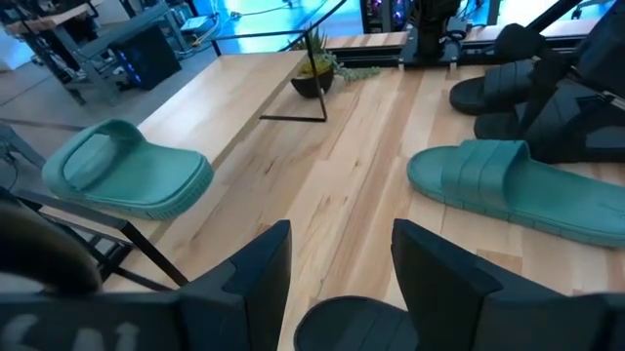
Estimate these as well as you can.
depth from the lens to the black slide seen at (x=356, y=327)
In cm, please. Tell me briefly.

30.1 cm, roughly.

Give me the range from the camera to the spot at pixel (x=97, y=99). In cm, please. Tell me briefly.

Estimated at 326.1 cm.

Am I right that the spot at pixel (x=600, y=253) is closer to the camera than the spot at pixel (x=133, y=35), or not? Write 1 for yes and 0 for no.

1

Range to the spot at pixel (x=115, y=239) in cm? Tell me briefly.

That's 30.8 cm.

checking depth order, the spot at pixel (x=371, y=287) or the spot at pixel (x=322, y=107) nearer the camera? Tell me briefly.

I'd say the spot at pixel (x=371, y=287).

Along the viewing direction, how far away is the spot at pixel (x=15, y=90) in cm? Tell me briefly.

The depth is 412.2 cm.

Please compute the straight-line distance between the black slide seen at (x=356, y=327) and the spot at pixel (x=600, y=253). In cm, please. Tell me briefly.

About 27.9 cm apart.

